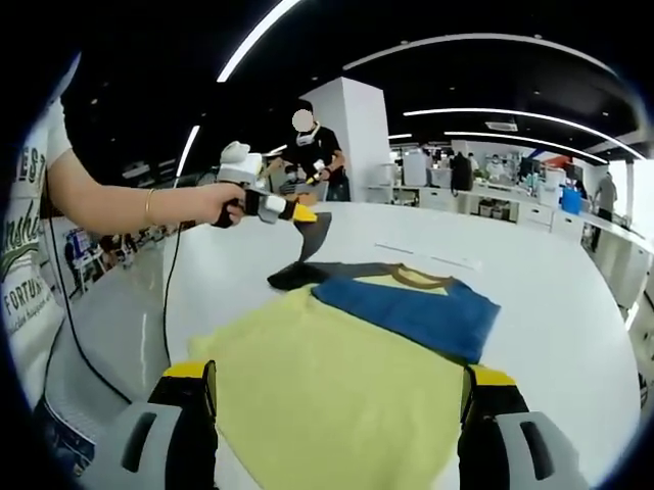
Need the farther of the blue panel @ (409, 314) and the person @ (312, 152) from the camera. Tell me briefly.
=> the person
Need the farther of the dark sleeve @ (310, 237) and the point at (481, 168) from the camera. Tell me briefly.
=> the point at (481, 168)
Need the farther of the point at (370, 175) and the point at (182, 349) from the camera. Tell me briefly.
=> the point at (370, 175)
Need the farther of the point at (477, 325) and the point at (282, 243) from the camera. Tell me briefly.
=> the point at (282, 243)
Need the farther of the point at (419, 111) and the point at (318, 215) from the camera. Tell me briefly.
=> the point at (419, 111)
Tell me the distance between the blue panel @ (409, 314) and the dark sleeve @ (310, 237). I need it in inches. Tell me briefly.
=> Approximately 7.8 inches.
